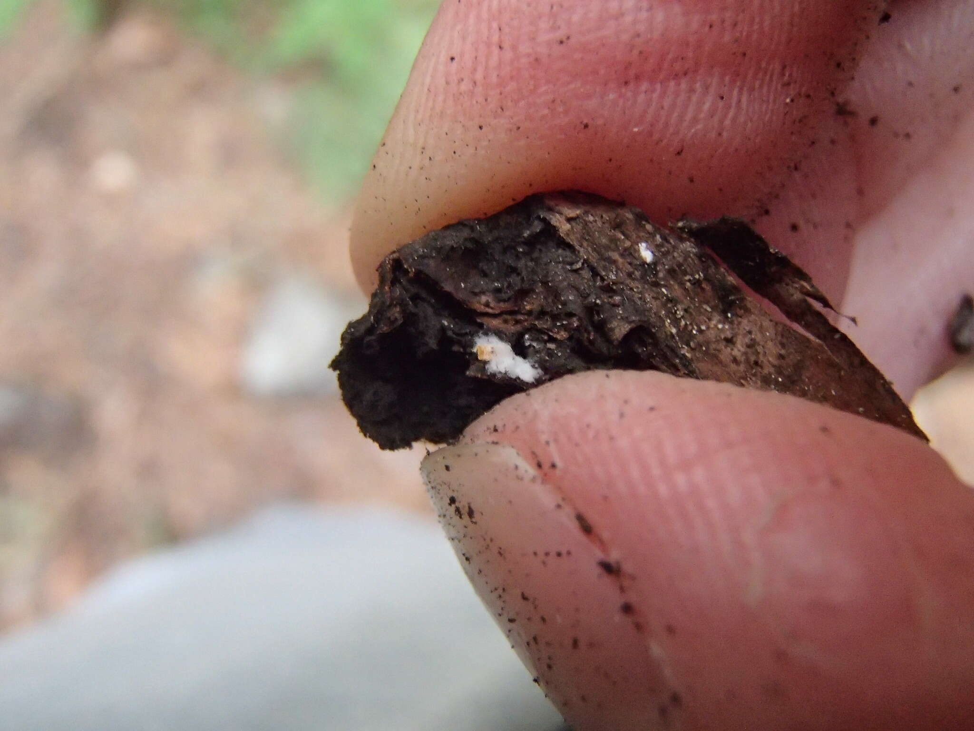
Input: Where along the depth axis is the decaying wood piece, counting from the camera? No need to be exact.
Output: 4 centimetres.
